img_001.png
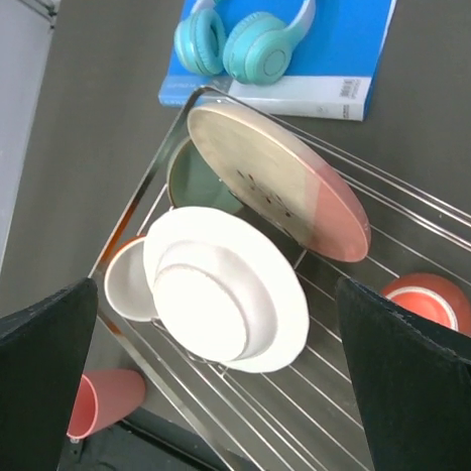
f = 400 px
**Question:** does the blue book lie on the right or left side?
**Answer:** Right.

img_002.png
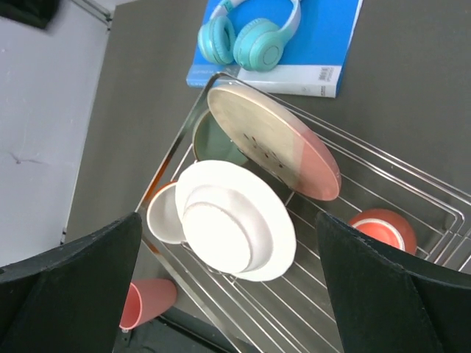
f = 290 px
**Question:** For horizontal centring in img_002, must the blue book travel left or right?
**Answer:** Left.

